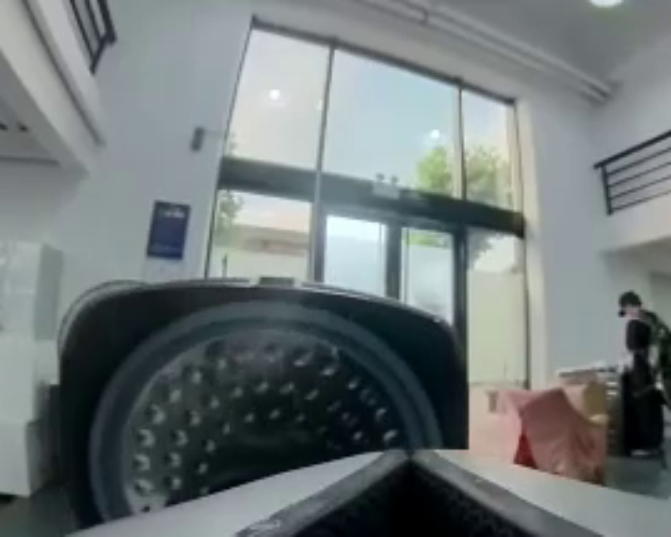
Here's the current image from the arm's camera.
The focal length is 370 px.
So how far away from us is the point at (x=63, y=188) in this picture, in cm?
282.4 cm
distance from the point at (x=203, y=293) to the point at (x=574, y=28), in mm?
6196 mm
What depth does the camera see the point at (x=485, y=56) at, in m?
4.239 m
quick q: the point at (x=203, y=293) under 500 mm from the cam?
yep
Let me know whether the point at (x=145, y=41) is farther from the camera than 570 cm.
nope
